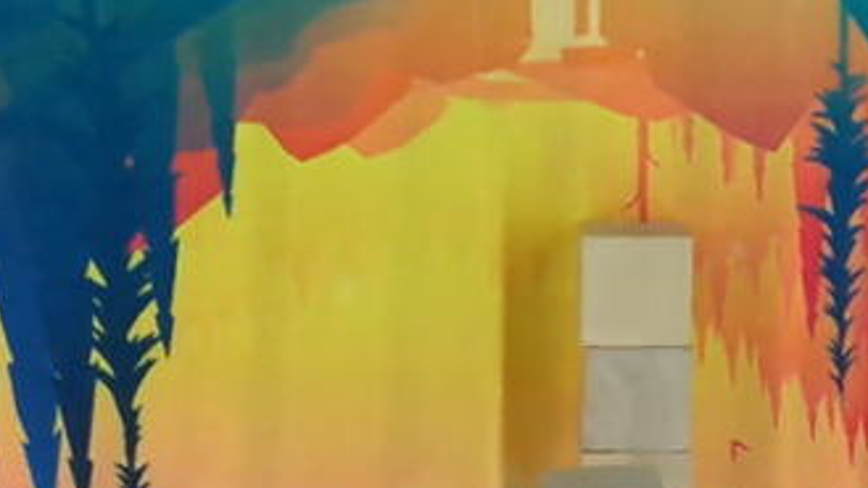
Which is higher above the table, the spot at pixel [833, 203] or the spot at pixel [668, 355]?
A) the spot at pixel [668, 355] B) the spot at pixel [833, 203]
A)
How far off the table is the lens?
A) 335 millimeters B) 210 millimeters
A)
